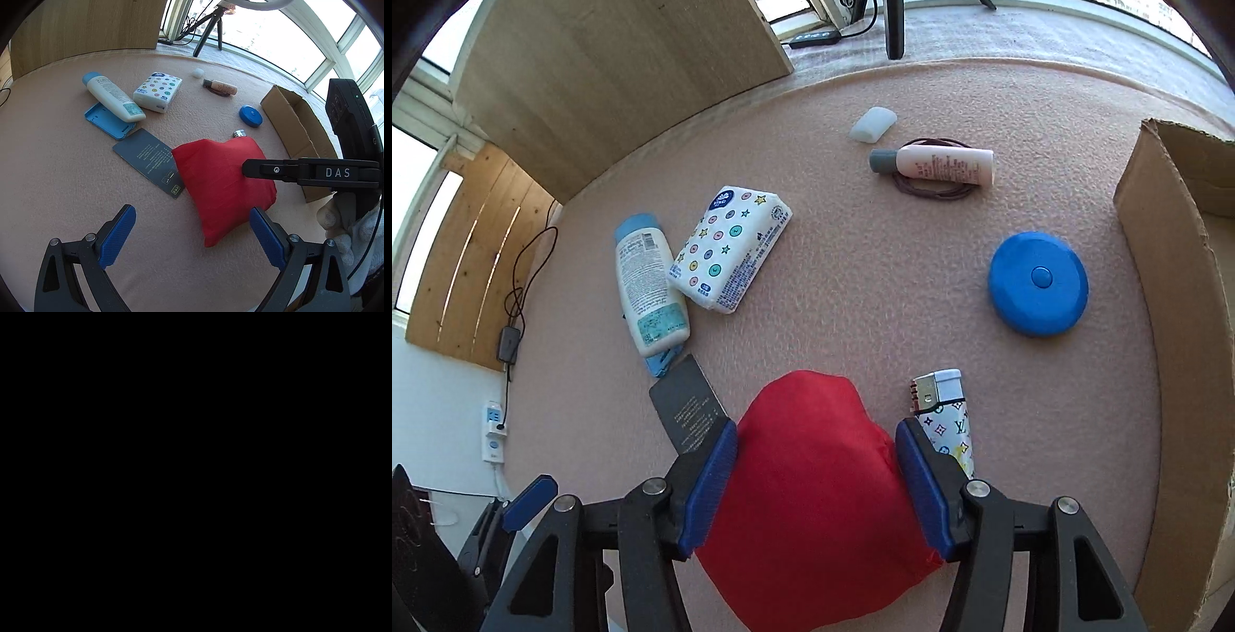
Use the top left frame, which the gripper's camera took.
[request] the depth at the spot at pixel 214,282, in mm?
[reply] 127mm or so.
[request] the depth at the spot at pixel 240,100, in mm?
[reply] 290mm or so.
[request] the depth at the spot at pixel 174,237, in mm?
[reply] 142mm or so.
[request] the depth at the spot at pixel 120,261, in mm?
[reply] 113mm or so.
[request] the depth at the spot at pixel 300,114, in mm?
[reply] 336mm or so.
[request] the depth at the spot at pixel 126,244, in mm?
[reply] 124mm or so.
